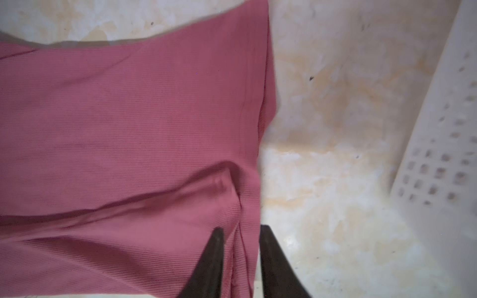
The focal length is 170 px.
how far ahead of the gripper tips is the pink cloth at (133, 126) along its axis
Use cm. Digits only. 9.1
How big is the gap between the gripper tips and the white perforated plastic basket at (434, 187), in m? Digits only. 0.127
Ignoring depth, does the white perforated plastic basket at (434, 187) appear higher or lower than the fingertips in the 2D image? higher
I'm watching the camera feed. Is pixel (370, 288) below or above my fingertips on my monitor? below
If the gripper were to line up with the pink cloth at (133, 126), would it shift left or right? left
